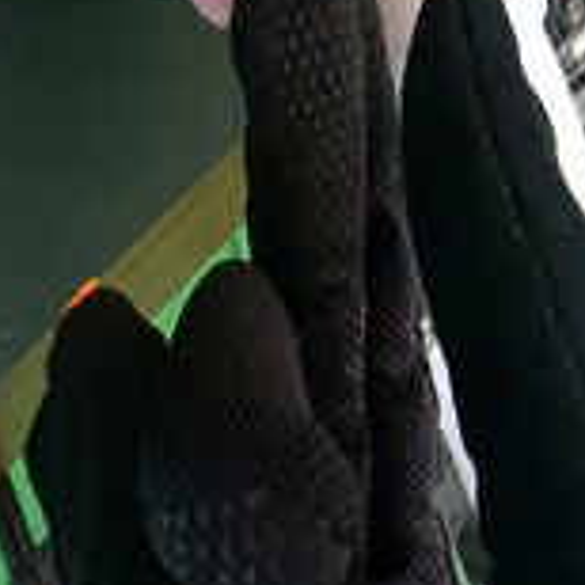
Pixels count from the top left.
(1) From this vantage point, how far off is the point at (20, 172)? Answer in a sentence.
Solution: The z-distance from the camera to the point at (20, 172) is 14.1 cm.
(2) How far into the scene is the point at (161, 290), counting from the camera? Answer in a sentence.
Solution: The range from the camera to the point at (161, 290) is 32.0 cm.
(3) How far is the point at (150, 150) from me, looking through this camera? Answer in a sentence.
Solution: Along the camera's viewing axis, the point at (150, 150) is 19.3 cm out.
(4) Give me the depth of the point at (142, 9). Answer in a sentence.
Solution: In this image, the depth of the point at (142, 9) is roughly 14.1 cm.
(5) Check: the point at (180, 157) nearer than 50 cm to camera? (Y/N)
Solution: Y
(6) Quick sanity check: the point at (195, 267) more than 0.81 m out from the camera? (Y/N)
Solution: N
